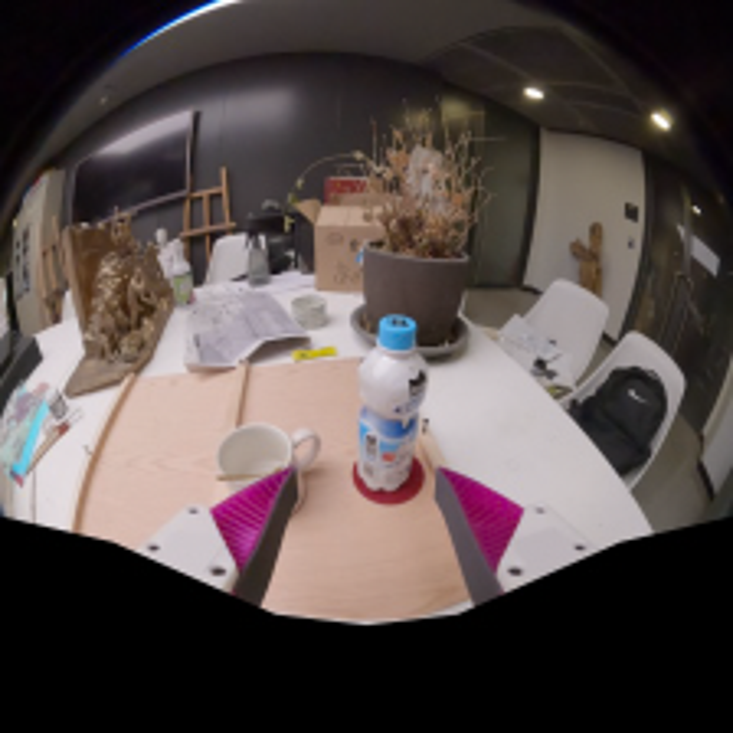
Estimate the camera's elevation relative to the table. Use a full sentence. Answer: The camera is 303 mm above the table.
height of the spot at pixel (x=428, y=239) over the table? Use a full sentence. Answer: Relative to the table, the height of the spot at pixel (x=428, y=239) is 234 mm.
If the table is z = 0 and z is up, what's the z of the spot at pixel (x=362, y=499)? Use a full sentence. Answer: Relative to the table, the height of the spot at pixel (x=362, y=499) is 0 mm.
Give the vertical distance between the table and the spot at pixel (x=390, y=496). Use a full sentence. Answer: Relative to the table, the height of the spot at pixel (x=390, y=496) is 0 mm.
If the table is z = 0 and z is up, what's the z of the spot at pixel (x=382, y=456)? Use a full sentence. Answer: Measured up from the table, the spot at pixel (x=382, y=456) is at 69 mm.
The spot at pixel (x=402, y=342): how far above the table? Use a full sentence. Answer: Measured up from the table, the spot at pixel (x=402, y=342) is at 190 mm.
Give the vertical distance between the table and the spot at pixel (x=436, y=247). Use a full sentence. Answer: Measured up from the table, the spot at pixel (x=436, y=247) is at 218 mm.
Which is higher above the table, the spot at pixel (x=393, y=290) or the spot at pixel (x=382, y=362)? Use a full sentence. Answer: Of the spot at pixel (x=393, y=290) and the spot at pixel (x=382, y=362), the spot at pixel (x=382, y=362) is higher.
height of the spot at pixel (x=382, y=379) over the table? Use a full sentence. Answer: Measured up from the table, the spot at pixel (x=382, y=379) is at 160 mm.
